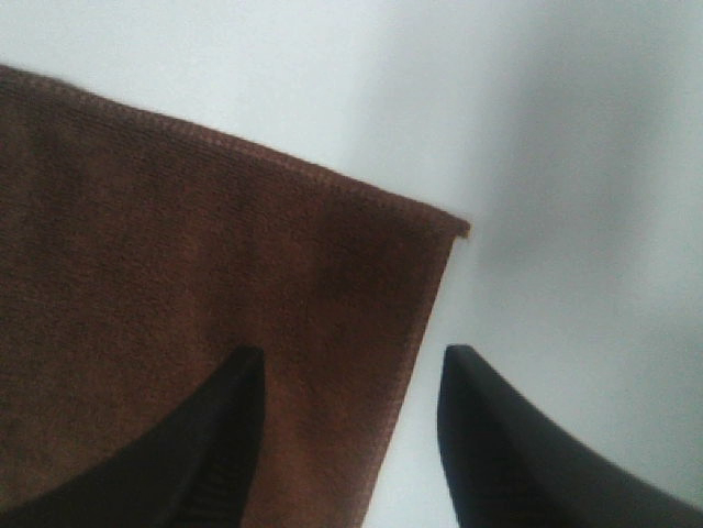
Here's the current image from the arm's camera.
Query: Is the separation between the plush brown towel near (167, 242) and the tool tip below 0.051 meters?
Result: no
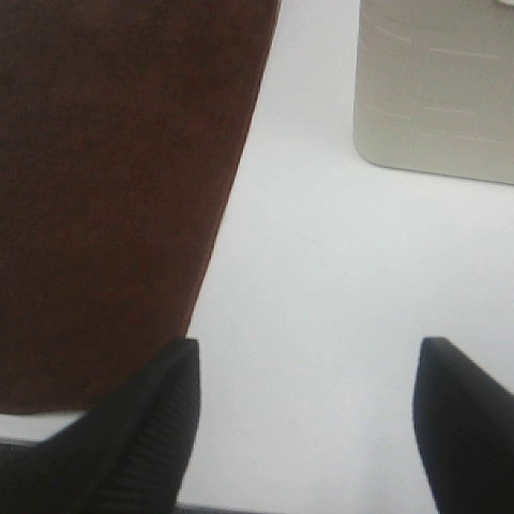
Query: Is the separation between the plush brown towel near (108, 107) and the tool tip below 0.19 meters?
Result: no
